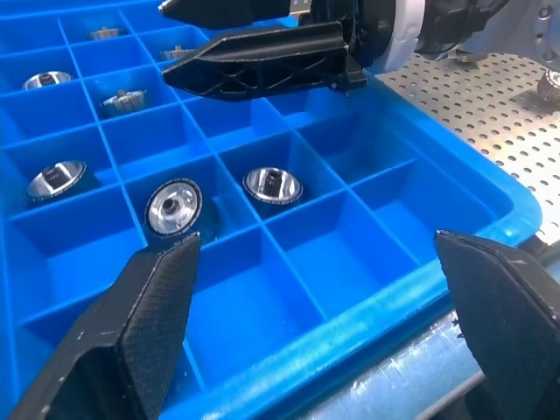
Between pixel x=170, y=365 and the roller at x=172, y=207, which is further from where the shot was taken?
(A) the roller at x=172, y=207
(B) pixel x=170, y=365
A
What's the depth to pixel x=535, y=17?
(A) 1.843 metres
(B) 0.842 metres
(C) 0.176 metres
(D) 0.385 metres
C
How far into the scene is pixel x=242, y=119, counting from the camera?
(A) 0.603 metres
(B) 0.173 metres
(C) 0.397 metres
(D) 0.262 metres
D
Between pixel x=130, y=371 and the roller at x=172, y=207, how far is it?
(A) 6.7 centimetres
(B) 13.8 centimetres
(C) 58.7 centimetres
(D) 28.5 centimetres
B
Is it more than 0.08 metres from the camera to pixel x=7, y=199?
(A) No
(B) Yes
B
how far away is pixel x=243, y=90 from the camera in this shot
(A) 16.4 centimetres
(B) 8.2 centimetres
A
